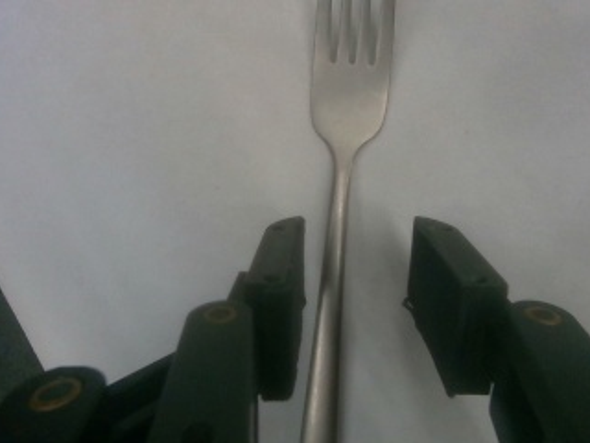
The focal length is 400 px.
How far does the camera sit from the surface at column 187, row 239? In centimetres, please. Format: JSON
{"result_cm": 13.0}
Give the 3D distance separating the surface at column 148, row 353 and the silver metal fork at column 343, row 167. In centimetres, please. Format: JSON
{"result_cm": 8.6}
How far does the camera sit from the silver metal fork at column 343, row 167? In centimetres, please. Format: JSON
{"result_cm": 12.2}
Give me the range from the camera to the surface at column 552, row 106. In centimetres, please. Format: JSON
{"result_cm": 11.4}
Along the viewing direction, how far away is the surface at column 421, row 379? In centimetres, please. Format: JSON
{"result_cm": 11.8}
How much distance separates the camera from the surface at column 225, row 30? In centimetres, please. Format: JSON
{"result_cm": 12.9}
distance the surface at column 225, row 30 and the surface at column 393, row 96
In centimetres, please. Format: JSON
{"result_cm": 5.7}
Compute the depth of the surface at column 386, row 303 in camera coordinates. In centimetres, please. Format: JSON
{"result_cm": 12.0}
